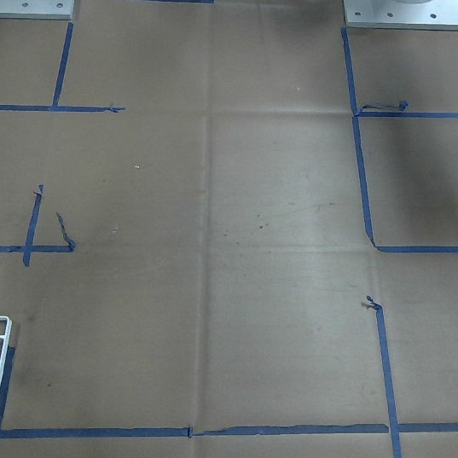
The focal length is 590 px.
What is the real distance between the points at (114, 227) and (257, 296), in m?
0.231
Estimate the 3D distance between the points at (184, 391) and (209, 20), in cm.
63.3
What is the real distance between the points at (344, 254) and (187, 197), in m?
0.249
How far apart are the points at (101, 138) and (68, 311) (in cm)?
27.6
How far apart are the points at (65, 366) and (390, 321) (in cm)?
43.5
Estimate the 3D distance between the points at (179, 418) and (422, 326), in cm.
34.6
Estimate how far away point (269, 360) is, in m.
0.780
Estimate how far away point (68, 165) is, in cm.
91.0
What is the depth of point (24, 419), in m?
0.729
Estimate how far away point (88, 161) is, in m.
0.913
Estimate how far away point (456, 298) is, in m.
0.835
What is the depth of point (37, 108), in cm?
95.5
